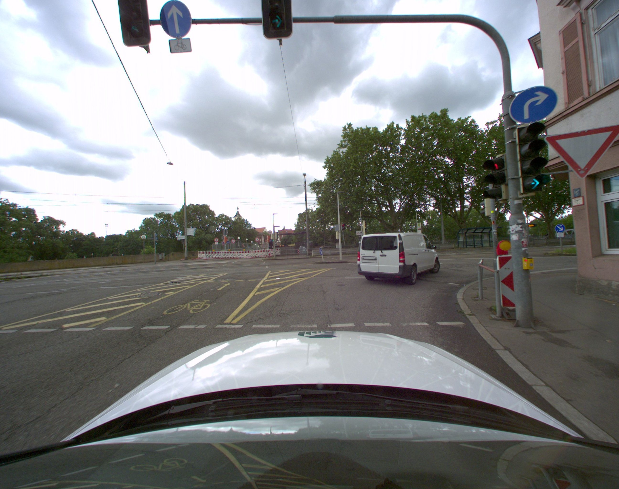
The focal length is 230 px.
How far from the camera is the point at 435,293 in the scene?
6.97 meters

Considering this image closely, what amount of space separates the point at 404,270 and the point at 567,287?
411cm

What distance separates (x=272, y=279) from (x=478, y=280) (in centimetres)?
752

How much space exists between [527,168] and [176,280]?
12849 millimetres

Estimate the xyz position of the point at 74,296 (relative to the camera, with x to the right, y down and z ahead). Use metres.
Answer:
(-8.39, 1.83, 8.12)

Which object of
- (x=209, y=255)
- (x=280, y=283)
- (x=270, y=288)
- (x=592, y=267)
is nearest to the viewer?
(x=592, y=267)

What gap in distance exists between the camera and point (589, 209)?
210 inches

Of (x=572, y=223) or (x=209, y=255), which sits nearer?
(x=572, y=223)

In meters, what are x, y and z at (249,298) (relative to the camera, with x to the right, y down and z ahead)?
(-1.85, 1.57, 6.71)

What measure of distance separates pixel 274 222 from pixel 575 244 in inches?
1135

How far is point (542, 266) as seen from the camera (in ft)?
38.4

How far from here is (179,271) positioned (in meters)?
16.3

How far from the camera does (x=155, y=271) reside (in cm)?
1706

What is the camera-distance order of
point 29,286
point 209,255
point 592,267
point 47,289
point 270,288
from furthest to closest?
point 209,255
point 29,286
point 47,289
point 270,288
point 592,267

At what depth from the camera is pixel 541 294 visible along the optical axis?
19.4 feet

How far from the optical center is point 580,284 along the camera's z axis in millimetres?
5480

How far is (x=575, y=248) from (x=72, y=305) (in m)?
13.2

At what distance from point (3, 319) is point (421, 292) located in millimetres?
10672

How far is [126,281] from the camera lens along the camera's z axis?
39.5 feet

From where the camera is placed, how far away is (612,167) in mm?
4772

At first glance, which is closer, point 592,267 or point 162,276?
point 592,267

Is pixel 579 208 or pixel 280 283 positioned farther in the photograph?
pixel 280 283

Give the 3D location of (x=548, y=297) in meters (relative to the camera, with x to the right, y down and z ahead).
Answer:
(5.60, 1.29, 5.53)
